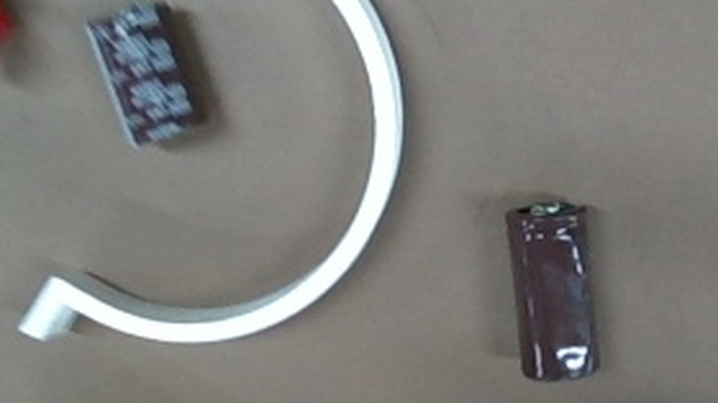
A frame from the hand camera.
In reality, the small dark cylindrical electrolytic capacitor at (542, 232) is 2.7 centimetres wide.
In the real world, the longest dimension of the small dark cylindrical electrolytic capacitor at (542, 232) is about 6.5 centimetres.
